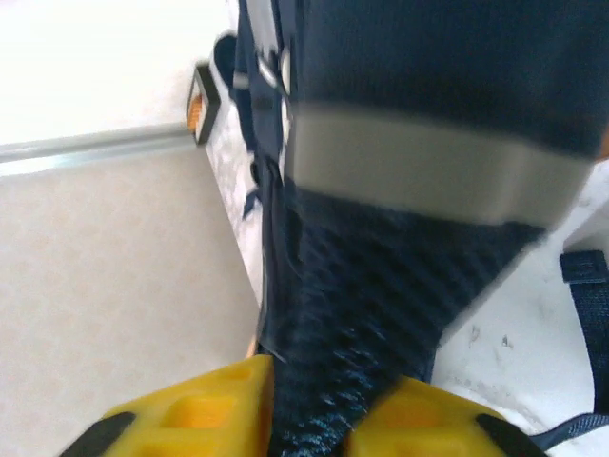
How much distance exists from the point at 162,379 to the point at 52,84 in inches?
19.16

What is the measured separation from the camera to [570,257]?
0.190 meters

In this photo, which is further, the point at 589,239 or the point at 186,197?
the point at 186,197

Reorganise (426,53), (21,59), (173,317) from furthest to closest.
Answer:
(173,317)
(21,59)
(426,53)

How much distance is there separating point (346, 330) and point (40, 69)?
1.884 feet

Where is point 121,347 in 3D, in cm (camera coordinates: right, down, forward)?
(-31.1, 19.6, 63.3)

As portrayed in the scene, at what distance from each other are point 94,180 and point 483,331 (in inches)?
26.96

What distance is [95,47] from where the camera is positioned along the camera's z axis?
464mm

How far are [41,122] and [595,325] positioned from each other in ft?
2.344

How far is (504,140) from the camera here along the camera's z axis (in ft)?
0.181

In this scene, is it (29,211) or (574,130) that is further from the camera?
(29,211)

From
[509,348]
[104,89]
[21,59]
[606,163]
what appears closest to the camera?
[606,163]

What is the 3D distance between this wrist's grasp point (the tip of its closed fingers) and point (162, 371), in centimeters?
64.2

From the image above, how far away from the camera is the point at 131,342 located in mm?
641

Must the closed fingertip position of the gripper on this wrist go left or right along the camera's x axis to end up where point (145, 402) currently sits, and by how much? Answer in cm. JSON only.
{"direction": "left", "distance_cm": 3.0}

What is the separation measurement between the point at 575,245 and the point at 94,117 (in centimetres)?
67.8

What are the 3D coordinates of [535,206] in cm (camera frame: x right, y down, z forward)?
(3.9, -0.4, 6.2)

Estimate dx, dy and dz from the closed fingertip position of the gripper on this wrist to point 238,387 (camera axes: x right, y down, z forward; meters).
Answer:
(-0.014, -0.005, -0.019)

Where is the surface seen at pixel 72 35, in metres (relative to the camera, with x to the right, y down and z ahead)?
(-0.270, -0.229, 0.433)

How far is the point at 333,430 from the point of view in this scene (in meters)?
0.067

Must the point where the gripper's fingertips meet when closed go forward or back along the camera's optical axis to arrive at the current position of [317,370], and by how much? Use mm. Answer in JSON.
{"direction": "back", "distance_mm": 27}

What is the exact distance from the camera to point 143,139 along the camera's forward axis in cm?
71.4

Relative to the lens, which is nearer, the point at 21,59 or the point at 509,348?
the point at 509,348

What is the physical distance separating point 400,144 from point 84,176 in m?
0.752

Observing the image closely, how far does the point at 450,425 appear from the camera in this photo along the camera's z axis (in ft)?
0.200

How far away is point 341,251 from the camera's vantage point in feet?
0.208

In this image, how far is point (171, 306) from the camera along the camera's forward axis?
0.682 meters
